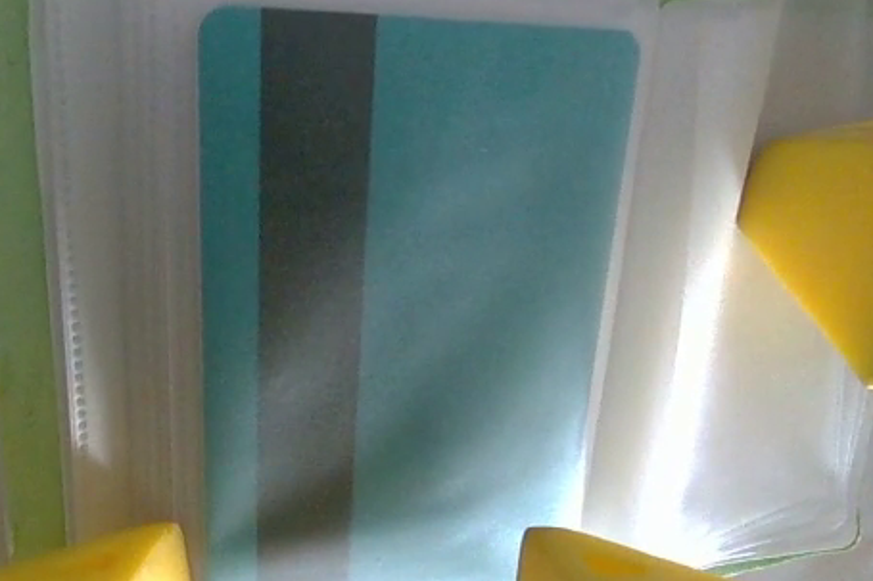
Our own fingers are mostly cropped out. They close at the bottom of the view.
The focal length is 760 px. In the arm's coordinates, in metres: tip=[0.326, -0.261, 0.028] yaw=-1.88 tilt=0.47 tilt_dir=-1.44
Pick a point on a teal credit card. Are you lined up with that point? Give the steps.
Teal credit card: at (472, 302)
Going straight down, the gripper lands at: (333, 541)
Offset right in the picture ≈ 0.018 m
Offset up in the picture ≈ 0.031 m
Picture right, in the arm's axes = (cos(yaw), sin(yaw)) = (cos(-1.88), sin(-1.88)) = (-0.304, -0.953)
Picture up, in the arm's axes = (-sin(yaw), cos(yaw)) = (0.953, -0.304)
Move = offset right × picture right + offset up × picture up = 0.018 × (-0.304, -0.953) + 0.031 × (0.953, -0.304) = (0.024, -0.027) m
Goal = tip + move = (0.326, -0.261) + (0.024, -0.027) = (0.350, -0.288) m
Length of the move = √(0.024² + (-0.027)²) = 0.036 m
Lined up (within 0.02 m)? 0.036 ≥ 0.02, so no
